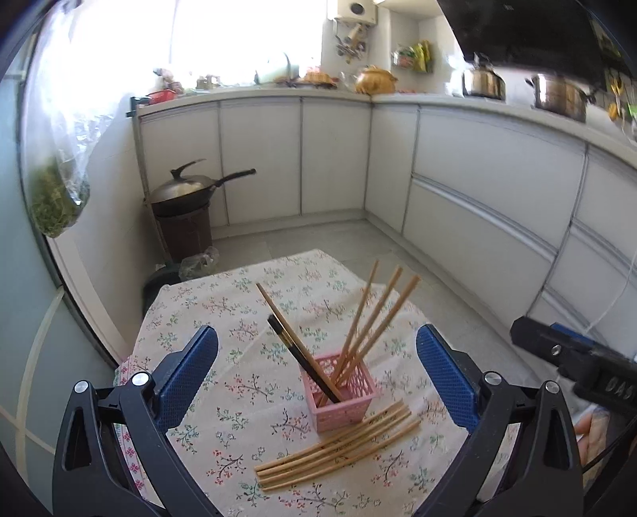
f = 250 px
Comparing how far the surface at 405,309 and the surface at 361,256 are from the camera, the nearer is the surface at 405,309.
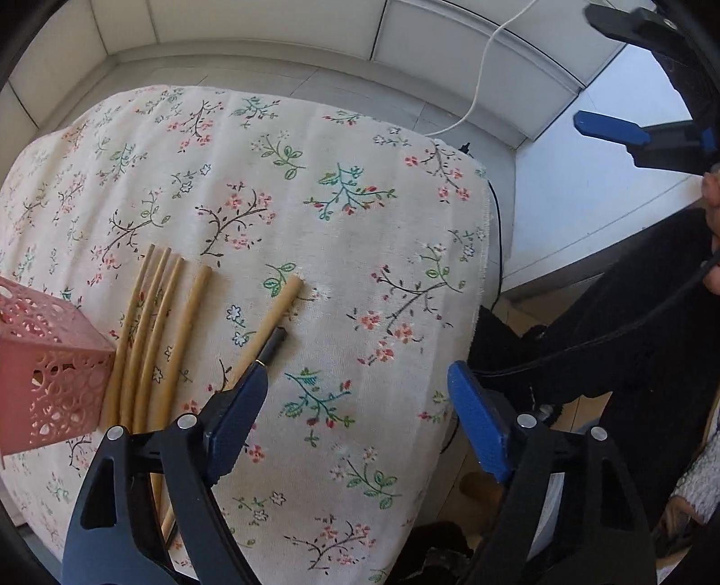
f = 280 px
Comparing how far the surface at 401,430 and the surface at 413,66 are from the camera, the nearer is the surface at 401,430.
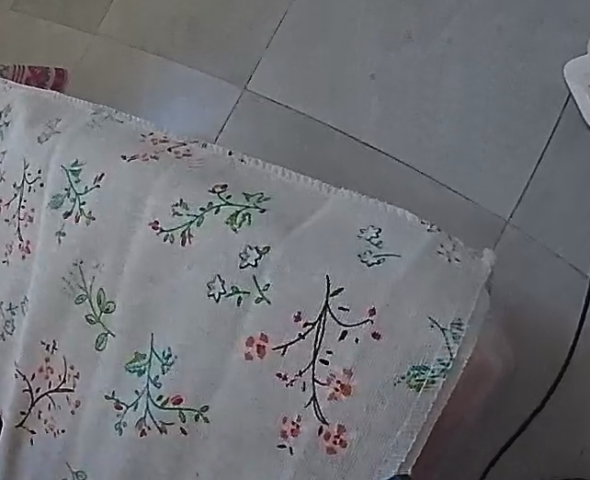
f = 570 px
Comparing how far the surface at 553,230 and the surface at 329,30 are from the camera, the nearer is the surface at 553,230.
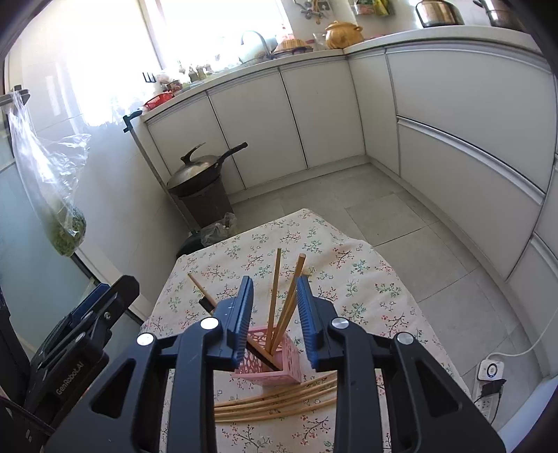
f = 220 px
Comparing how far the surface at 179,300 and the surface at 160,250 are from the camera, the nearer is the surface at 179,300.
